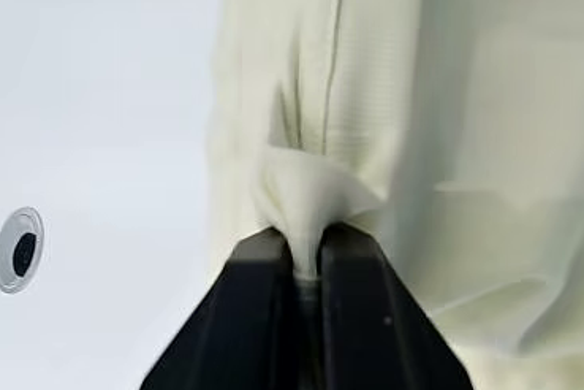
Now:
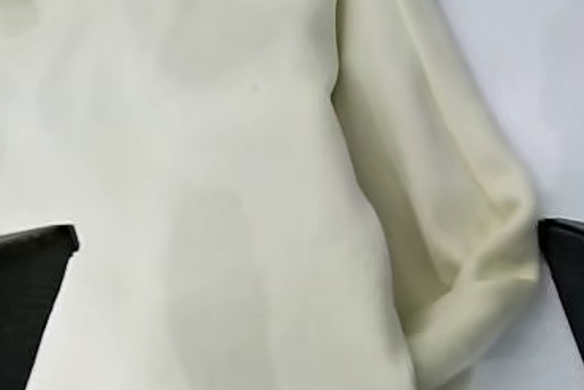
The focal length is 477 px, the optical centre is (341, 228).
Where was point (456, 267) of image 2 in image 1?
out of view
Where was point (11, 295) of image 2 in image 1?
on the gripper
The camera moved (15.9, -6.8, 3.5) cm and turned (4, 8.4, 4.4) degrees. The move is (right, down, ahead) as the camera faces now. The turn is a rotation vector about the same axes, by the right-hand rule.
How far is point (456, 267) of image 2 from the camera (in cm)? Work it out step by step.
Match in image 1: out of view, so can't triangulate
Depth: about 9.4 cm
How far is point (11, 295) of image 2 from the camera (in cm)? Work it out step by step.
Match in image 1: it moves with the camera, so can't triangulate
Depth: about 8.0 cm
